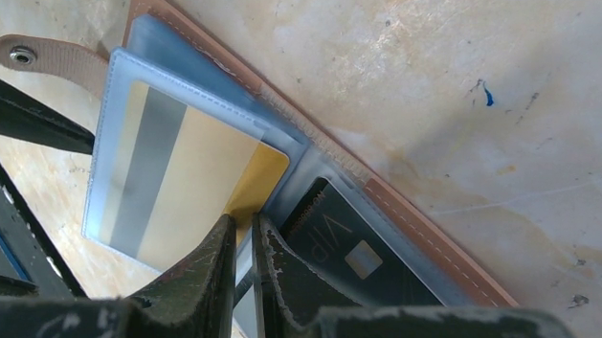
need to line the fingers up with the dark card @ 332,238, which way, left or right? right
